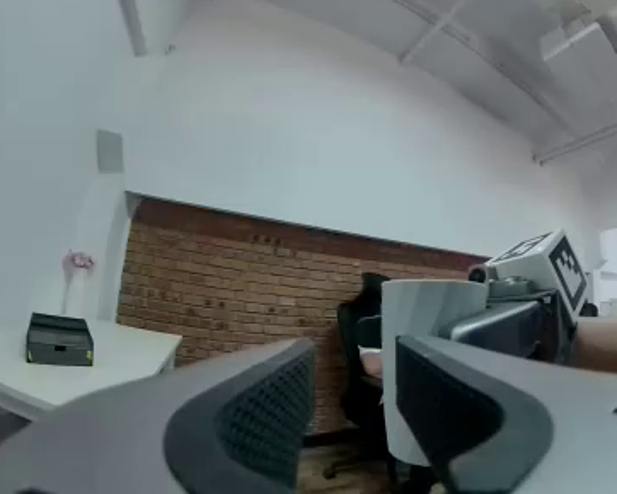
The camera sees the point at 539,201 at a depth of 219.9 cm.
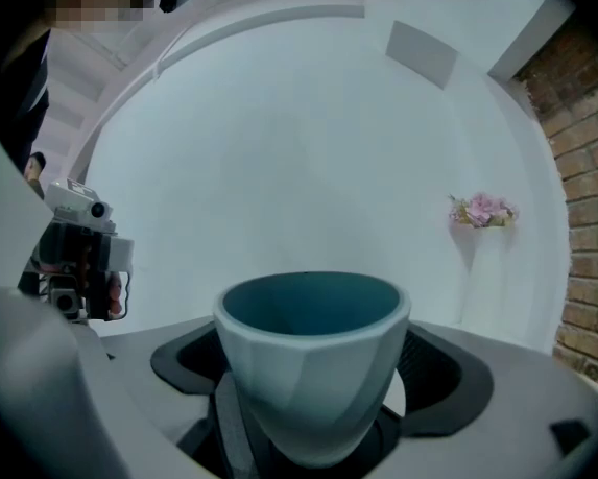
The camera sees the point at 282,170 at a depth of 33.8 cm.
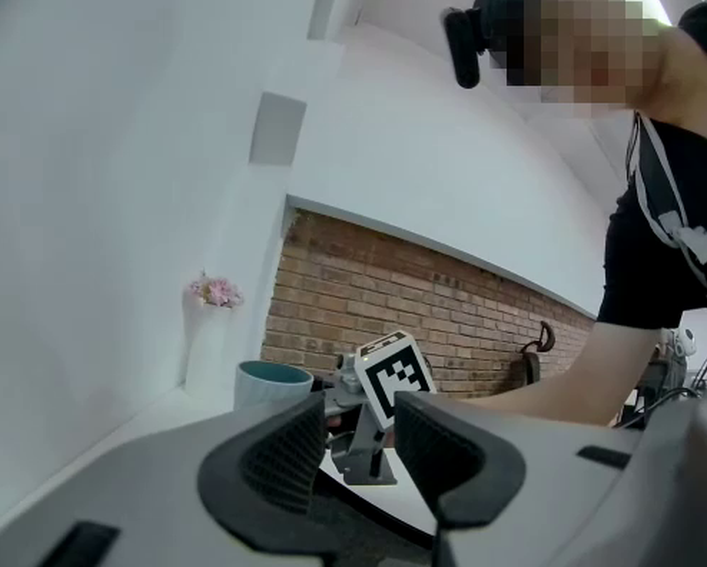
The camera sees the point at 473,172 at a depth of 97.9 cm.
